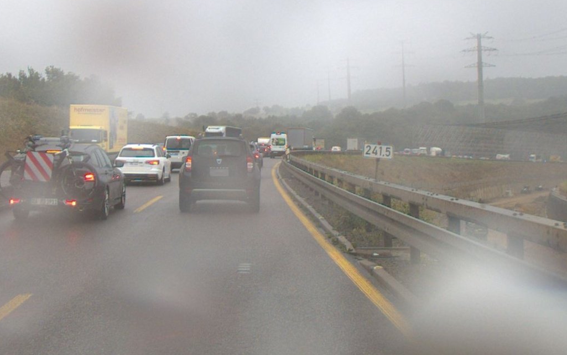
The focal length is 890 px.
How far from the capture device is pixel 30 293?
897 centimetres

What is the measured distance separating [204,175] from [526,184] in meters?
6.70

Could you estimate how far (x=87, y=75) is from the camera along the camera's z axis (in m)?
16.0

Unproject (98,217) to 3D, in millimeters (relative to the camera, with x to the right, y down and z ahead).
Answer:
(-3323, 683, 15907)

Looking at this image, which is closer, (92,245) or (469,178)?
(92,245)

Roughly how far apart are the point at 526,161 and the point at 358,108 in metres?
3.03

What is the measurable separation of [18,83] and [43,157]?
4.32 feet

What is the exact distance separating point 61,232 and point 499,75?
811 cm

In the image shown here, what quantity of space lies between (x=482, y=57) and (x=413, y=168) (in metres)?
2.19

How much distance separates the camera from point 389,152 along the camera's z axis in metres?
16.1

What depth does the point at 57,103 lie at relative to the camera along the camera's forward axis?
51.8ft

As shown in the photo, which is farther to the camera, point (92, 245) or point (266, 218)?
point (266, 218)

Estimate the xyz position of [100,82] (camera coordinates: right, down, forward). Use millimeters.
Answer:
(-3288, -1622, 15834)

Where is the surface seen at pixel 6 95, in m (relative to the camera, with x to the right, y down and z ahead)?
(-4.90, -1.37, 15.51)

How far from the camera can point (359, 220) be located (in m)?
15.9

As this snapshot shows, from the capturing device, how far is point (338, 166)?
52.9 ft

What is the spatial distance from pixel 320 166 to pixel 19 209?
5402 millimetres

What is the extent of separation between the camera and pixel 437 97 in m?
15.9

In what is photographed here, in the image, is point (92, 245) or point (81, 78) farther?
point (81, 78)

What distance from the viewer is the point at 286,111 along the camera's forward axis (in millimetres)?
16060

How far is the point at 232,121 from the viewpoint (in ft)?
62.2
